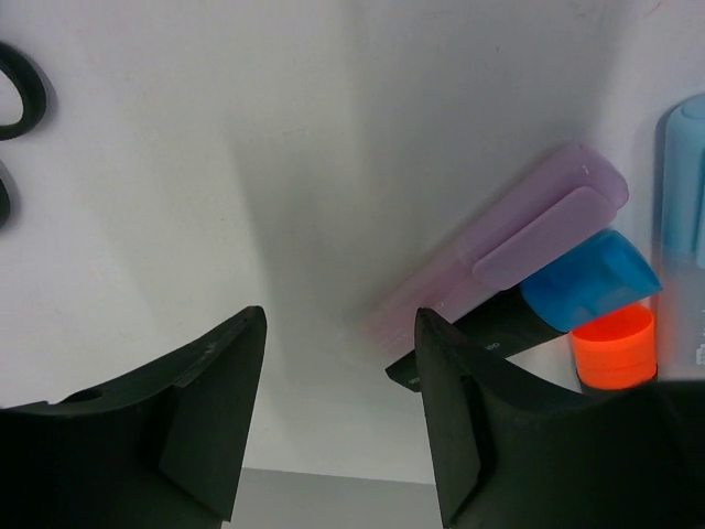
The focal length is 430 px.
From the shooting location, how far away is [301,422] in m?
0.254

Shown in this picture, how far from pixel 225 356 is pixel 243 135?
6.3 cm

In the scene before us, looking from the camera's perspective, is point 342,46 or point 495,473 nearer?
point 495,473

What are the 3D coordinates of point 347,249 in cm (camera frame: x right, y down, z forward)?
(-0.3, -0.7, 15.2)

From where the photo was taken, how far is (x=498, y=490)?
0.068 metres

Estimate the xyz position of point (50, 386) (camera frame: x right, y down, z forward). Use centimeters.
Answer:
(-19.3, 7.4, 26.9)

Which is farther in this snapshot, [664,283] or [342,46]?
[664,283]

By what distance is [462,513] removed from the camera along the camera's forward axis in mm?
88

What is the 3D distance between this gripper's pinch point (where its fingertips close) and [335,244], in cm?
2.5

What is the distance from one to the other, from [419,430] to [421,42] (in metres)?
0.202

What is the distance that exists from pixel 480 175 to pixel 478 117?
0.018m

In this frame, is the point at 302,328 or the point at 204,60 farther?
the point at 302,328

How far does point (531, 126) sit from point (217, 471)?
116 mm

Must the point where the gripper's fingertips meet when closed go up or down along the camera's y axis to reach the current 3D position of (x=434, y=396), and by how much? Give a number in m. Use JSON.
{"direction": "down", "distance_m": 0.018}

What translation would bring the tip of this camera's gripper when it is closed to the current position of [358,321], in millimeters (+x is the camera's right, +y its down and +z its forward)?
(7, 5, 29)

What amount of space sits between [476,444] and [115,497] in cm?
5.9

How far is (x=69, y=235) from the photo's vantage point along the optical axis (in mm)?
166

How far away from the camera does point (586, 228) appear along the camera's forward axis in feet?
0.367

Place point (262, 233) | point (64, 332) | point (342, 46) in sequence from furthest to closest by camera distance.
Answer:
point (64, 332)
point (262, 233)
point (342, 46)

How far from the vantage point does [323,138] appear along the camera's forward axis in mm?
122

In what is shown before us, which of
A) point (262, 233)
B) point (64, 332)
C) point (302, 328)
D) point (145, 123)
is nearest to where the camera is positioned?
point (145, 123)

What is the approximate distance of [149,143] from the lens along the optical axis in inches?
5.17

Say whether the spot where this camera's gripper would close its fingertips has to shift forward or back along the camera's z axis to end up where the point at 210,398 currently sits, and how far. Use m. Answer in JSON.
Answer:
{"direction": "back", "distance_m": 0.053}

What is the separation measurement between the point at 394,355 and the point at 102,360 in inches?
6.60

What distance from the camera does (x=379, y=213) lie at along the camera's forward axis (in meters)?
0.138

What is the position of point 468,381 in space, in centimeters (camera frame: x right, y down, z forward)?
(2.2, 2.2, 8.4)

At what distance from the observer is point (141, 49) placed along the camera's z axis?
0.364 ft
